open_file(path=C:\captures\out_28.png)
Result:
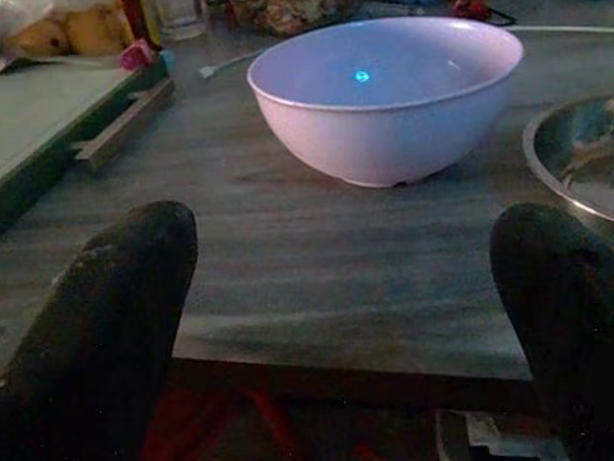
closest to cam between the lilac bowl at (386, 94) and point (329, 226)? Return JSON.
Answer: {"result": "point (329, 226)"}
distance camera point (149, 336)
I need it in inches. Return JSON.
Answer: {"result_in": 3.0}
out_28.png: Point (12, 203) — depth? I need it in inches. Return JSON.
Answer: {"result_in": 11.5}
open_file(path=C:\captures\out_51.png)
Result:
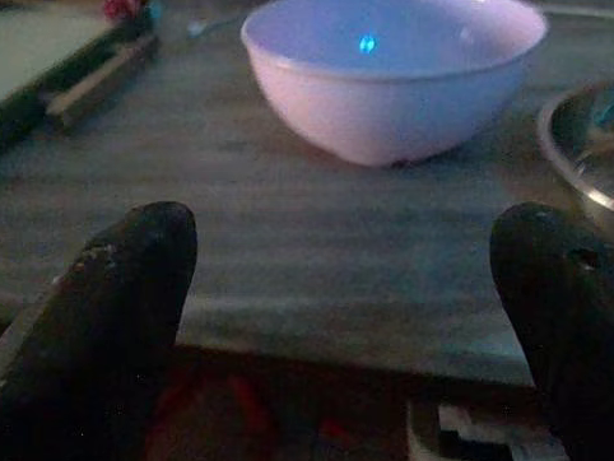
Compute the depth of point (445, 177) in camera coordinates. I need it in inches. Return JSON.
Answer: {"result_in": 9.2}
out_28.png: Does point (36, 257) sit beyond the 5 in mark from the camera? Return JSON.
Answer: {"result": true}
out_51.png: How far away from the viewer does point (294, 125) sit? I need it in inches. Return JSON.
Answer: {"result_in": 9.0}
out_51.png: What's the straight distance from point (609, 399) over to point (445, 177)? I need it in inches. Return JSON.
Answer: {"result_in": 7.0}
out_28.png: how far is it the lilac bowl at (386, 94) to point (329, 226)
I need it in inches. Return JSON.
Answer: {"result_in": 4.1}
